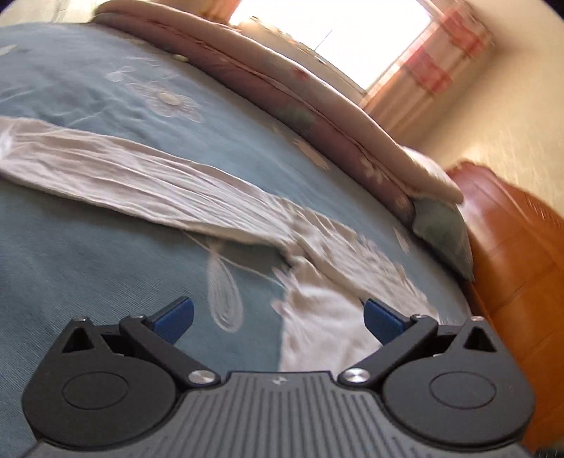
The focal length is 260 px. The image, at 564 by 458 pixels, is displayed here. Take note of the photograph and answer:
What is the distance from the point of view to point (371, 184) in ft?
3.142

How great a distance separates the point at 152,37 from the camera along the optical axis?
2.291 feet

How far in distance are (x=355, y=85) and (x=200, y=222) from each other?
8.224 feet

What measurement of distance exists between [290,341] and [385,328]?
13.6 centimetres

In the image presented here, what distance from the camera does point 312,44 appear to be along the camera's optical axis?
2.007m

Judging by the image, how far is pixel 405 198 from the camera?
0.999 metres

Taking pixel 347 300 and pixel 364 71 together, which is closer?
pixel 347 300

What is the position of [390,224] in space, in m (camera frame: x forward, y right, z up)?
(0.836, 0.375, 0.048)

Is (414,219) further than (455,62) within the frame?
No

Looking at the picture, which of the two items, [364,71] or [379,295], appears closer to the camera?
[379,295]

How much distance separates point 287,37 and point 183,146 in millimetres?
2354

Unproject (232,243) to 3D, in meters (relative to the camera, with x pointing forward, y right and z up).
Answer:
(0.282, -0.051, -0.006)

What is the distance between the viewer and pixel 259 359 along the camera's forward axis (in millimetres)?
205

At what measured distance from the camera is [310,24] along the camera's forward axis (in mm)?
1886

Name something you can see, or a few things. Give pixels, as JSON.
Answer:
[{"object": "wooden headboard", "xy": [510, 253]}]

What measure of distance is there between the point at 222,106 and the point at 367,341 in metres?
0.611

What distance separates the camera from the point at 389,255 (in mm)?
601

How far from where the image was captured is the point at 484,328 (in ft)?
0.228
